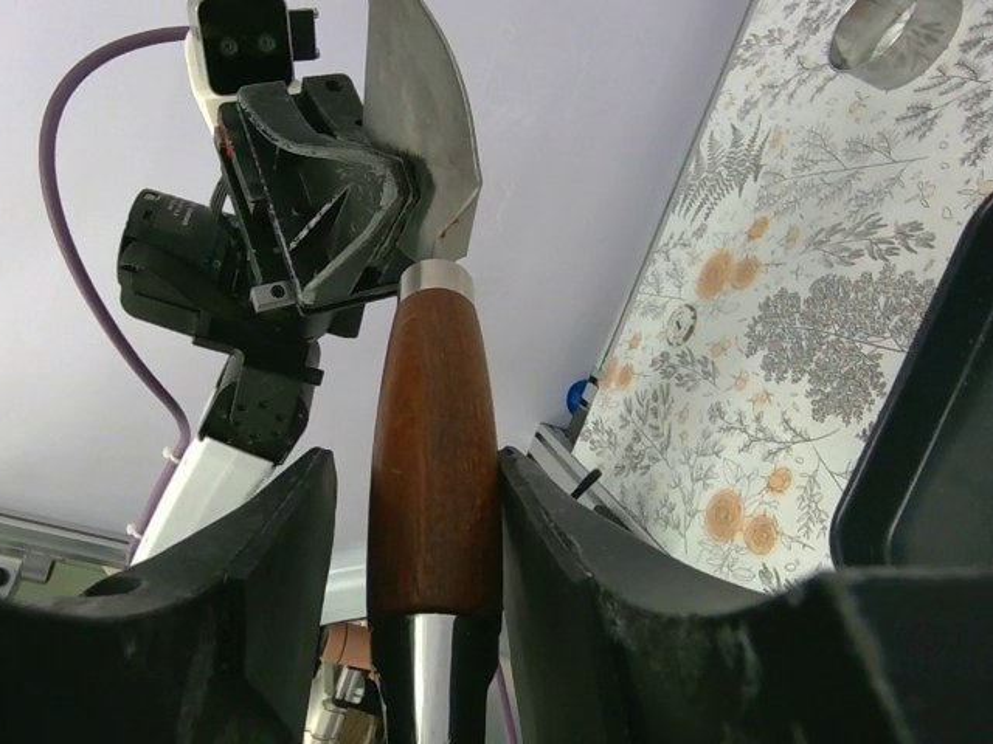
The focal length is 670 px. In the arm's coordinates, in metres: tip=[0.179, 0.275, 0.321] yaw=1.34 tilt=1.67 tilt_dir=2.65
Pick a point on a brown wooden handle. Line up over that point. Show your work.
Brown wooden handle: pixel (435, 507)
Where the gripper would land: right of the image
Gap right in the image ≈ 0.013 m (measured in the arm's xy plane; from this camera angle, the point appears left of the landing spot)
Gap up in the image ≈ -0.027 m
Image right, in the arm's axes = (cos(yaw), sin(yaw)) = (cos(1.34), sin(1.34)) = (0.229, 0.973)
Image up, in the arm's axes = (-sin(yaw), cos(yaw)) = (-0.973, 0.229)
Move = gap right × image right + gap up × image up = 0.013 × (0.229, 0.973) + (-0.027) × (-0.973, 0.229) = (0.029, 0.006) m
New position = tip + move = (0.179, 0.275) + (0.029, 0.006) = (0.208, 0.281) m
Length of the move = √(0.029² + 0.006²) = 0.030 m
Lined up before moving (within 0.02 m)? 0.030 ≥ 0.02, so no
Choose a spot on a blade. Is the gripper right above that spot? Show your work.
Blade: pixel (416, 99)
Where the gripper would land: right of the image
Gap right in the image ≈ 0.051 m (measured in the arm's xy plane; from this camera angle, the point appears left of the landing spot)
Gap up in the image ≈ 0.105 m
Image right, in the arm's axes = (cos(yaw), sin(yaw)) = (cos(1.34), sin(1.34)) = (0.229, 0.973)
Image up, in the arm's axes = (-sin(yaw), cos(yaw)) = (-0.973, 0.229)
Move = gap right × image right + gap up × image up = 0.051 × (0.229, 0.973) + 0.105 × (-0.973, 0.229) = (-0.090, 0.074) m
New position = tip + move = (0.179, 0.275) + (-0.090, 0.074) = (0.089, 0.349) m
Length of the move = √((-0.090)² + 0.074²) = 0.117 m
Lined up (within 0.02 m)? 0.117 ≥ 0.02, so no
